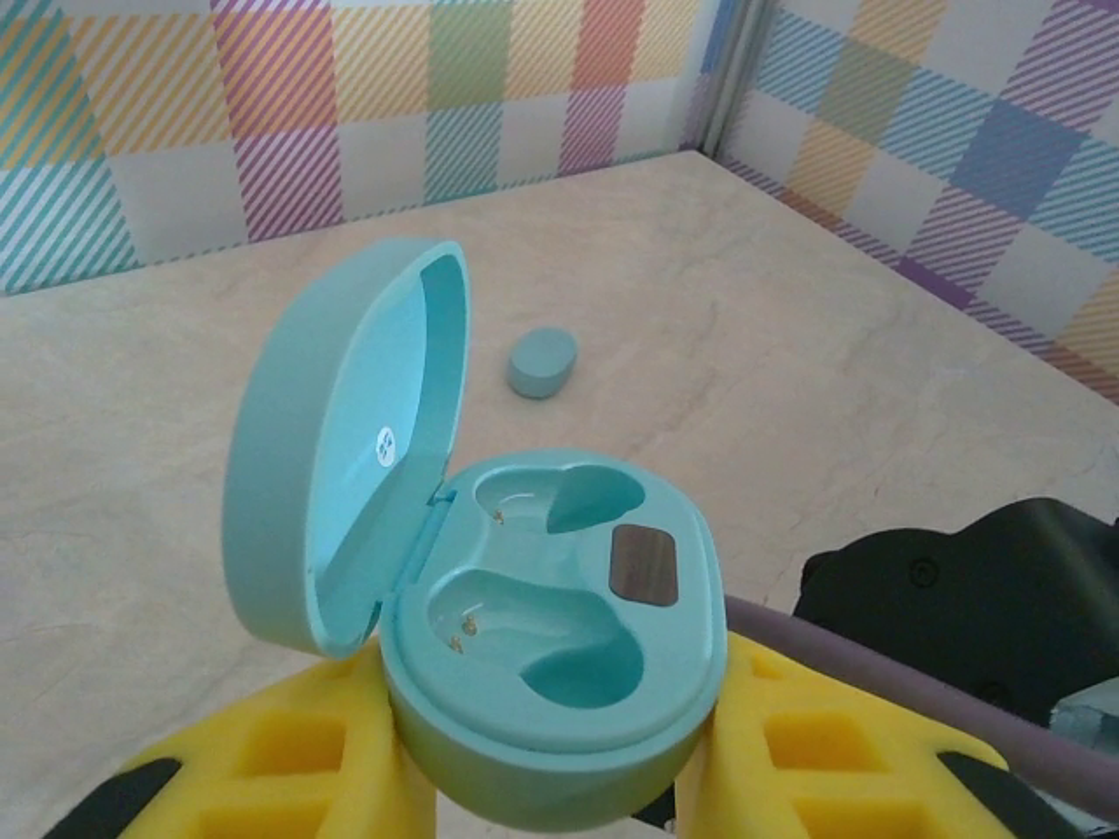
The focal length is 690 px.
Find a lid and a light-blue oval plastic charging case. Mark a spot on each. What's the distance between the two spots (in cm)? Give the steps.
Lid: at (343, 385), depth ~ 6.3 cm
Light-blue oval plastic charging case: at (556, 673), depth ~ 7.8 cm
Difference across the image ~ 3.8 cm
Depth difference = 7.8 - 6.3 = 1.5 cm
Straight-line distance = sqrt(difference across the image**2 + depth difference**2) = sqrt(3.8**2 + 1.5**2) = 4.1 cm
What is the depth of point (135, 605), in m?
0.334
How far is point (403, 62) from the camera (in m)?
0.578
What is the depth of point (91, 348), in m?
0.451
